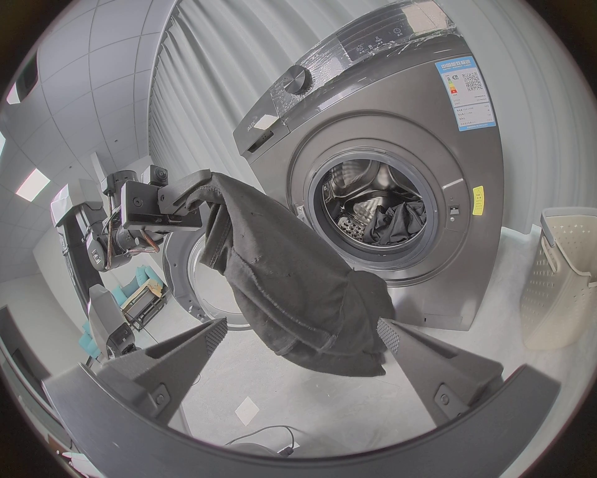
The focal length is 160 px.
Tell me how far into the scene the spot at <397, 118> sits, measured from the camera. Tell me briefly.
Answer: About 198 millimeters from the camera.
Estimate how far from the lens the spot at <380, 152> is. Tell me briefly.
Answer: Its depth is about 254 millimeters.
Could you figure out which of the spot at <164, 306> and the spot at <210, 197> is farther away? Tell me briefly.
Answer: My answer is the spot at <164, 306>.
